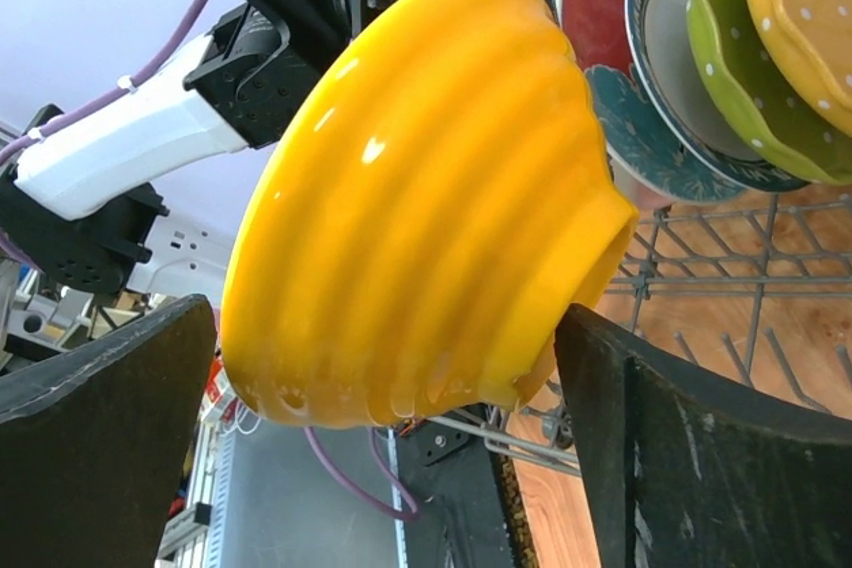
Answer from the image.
Would the gripper's fingertips pass the green dotted plate at (769, 116) on a forward move of 0.092 m?
Options: Yes | No
No
in terms of distance from the camera, is the green dotted plate at (769, 116) farther or closer than the yellow bowl at (442, 218)?
Options: closer | farther
farther
Given the yellow bowl at (442, 218), is the green dotted plate at (769, 116) down or up from it in the picture?
Options: up | down
up
hand left of the green dotted plate at (769, 116)?
Options: No | Yes
Yes
Quick one: left or right to line the gripper up with the yellow bowl at (442, 218)?
Options: left | right
right
